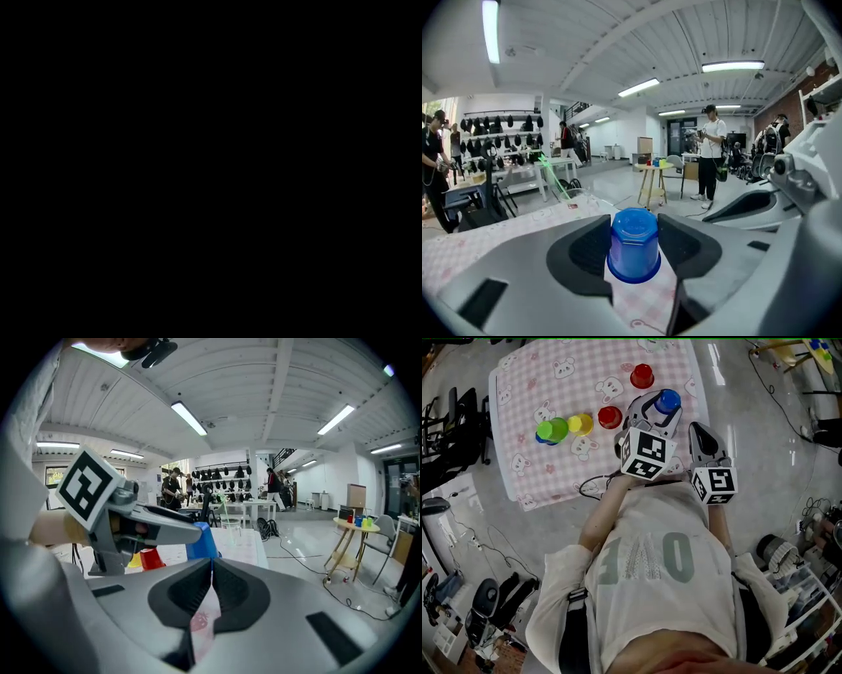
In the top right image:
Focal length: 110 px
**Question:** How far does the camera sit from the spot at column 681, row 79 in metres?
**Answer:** 2.35 metres

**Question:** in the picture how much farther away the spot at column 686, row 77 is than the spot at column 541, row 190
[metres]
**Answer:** 0.47 metres

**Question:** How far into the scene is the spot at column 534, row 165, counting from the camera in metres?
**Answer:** 1.91 metres

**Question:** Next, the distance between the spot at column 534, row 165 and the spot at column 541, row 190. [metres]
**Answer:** 0.64 metres

